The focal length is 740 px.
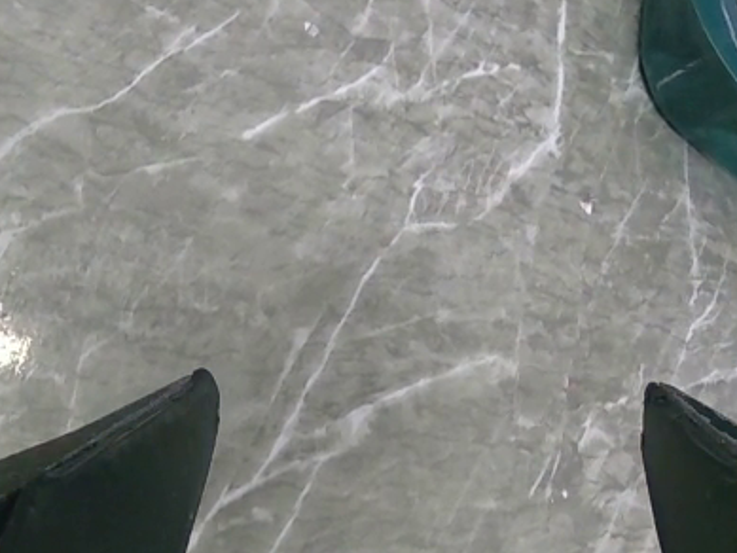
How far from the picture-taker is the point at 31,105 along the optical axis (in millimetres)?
289

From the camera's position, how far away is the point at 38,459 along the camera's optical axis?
10.4cm

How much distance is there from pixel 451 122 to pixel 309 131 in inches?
3.13

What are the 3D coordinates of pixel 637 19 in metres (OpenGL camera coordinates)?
(0.173, 0.165, -0.465)

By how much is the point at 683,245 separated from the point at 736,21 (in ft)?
0.442

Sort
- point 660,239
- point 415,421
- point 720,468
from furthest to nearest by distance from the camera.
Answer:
1. point 660,239
2. point 415,421
3. point 720,468

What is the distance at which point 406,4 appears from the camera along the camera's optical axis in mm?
379

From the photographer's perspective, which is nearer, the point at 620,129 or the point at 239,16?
the point at 239,16

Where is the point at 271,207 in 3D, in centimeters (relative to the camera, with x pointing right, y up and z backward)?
(-4.0, 2.9, -32.3)

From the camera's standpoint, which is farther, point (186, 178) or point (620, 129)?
point (620, 129)

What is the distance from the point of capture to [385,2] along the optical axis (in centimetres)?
37.3

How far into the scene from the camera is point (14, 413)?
0.868ft

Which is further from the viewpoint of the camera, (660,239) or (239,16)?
(660,239)

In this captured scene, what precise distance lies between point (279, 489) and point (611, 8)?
1.149 feet

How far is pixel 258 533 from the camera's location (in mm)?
292

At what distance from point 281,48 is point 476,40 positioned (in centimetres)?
11.3

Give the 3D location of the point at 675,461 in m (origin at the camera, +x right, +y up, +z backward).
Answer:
(0.052, -0.032, -0.120)

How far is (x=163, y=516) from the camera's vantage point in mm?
127

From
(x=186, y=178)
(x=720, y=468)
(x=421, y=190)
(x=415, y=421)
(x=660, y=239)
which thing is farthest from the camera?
(x=660, y=239)

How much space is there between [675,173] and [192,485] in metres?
0.400

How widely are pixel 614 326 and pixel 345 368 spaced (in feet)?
0.549

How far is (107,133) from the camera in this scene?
11.76 inches

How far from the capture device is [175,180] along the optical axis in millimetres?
307
